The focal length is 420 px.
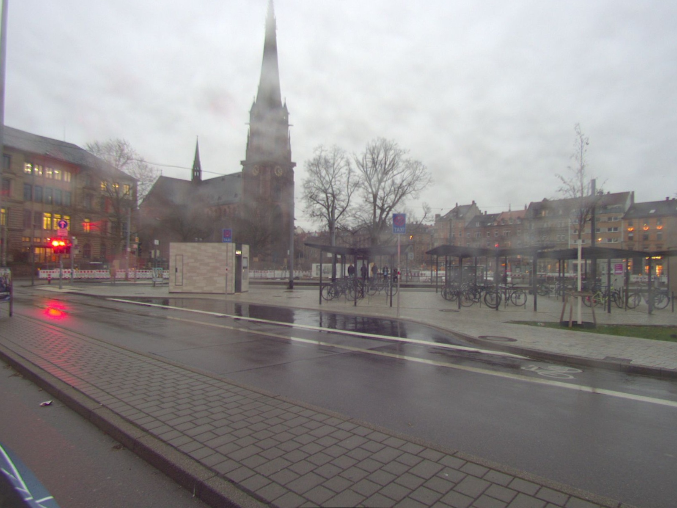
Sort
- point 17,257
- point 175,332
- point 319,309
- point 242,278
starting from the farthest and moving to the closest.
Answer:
point 17,257 → point 242,278 → point 175,332 → point 319,309

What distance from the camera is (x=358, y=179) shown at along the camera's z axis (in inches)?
2626

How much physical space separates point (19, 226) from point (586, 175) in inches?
3227

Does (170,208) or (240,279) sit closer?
(240,279)

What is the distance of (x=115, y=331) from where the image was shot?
31.4 ft

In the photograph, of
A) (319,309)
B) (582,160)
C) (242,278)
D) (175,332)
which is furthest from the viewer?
(242,278)

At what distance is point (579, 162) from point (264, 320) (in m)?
10.4

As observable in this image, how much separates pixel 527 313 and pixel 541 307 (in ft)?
8.38

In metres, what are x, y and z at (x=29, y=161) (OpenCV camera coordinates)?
(-51.59, -15.10, 71.30)

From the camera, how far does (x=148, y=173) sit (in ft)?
221

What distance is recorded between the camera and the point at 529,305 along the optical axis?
19.3m

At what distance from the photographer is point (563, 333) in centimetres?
1029

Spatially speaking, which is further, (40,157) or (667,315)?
(40,157)

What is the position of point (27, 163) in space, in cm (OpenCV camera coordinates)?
(-5170, -1470, 7101)

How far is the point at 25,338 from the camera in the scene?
8.02m

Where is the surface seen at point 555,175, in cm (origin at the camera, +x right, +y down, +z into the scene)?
(658, -232, 1270)

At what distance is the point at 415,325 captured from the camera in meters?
11.4

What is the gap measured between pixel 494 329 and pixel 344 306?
8.09 meters

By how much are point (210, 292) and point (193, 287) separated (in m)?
1.00

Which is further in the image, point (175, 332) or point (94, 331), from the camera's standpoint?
point (175, 332)

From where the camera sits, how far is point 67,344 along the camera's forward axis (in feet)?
23.8

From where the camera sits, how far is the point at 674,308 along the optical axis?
18.2 metres

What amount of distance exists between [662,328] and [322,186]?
5560 cm
